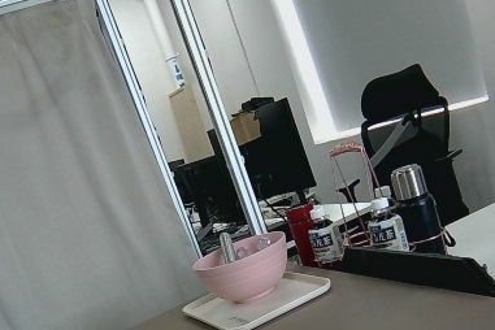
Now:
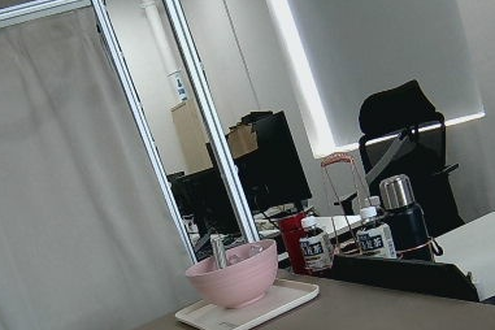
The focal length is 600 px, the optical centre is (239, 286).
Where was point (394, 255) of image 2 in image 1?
[406, 247]
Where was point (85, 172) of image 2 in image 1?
[86, 162]
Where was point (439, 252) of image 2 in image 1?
[452, 243]
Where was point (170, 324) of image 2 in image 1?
[178, 318]
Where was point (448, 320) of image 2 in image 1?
[469, 316]
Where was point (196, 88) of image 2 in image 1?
[201, 76]
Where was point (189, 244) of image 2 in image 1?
[192, 235]
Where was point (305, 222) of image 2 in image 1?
[315, 214]
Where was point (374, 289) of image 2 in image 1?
[388, 282]
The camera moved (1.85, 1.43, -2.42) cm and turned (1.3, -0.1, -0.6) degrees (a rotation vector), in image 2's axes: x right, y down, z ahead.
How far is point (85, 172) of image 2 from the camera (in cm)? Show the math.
Same point in image 1: (86, 162)
Lens distortion: small
Without the rotation = (86, 162) rotated by (-1.3, 0.1, 0.6) degrees = (89, 175)
Parallax in x = 89 - 85 = 4 px, too small to triangulate
Depth by eye ≈ 188.0 cm
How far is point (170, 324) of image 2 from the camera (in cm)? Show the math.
Same point in image 1: (178, 318)
Lens distortion: small
Without the rotation = (178, 318) rotated by (-1.3, 0.1, 0.6) degrees = (179, 331)
Parallax in x = 179 - 170 = 9 px, too small to triangulate
Depth by eye ≈ 128.1 cm
